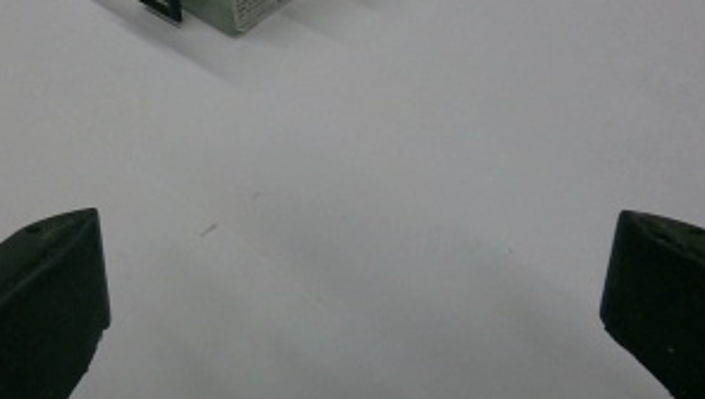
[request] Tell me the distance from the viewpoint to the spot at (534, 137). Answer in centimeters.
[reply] ~19 centimeters
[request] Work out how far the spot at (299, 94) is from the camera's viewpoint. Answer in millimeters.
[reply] ~200 millimeters
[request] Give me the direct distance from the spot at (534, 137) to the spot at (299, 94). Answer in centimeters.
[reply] ~9 centimeters
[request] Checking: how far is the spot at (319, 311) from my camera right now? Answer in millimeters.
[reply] ~148 millimeters
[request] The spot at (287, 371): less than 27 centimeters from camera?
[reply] Yep
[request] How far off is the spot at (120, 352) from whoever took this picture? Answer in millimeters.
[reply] ~138 millimeters
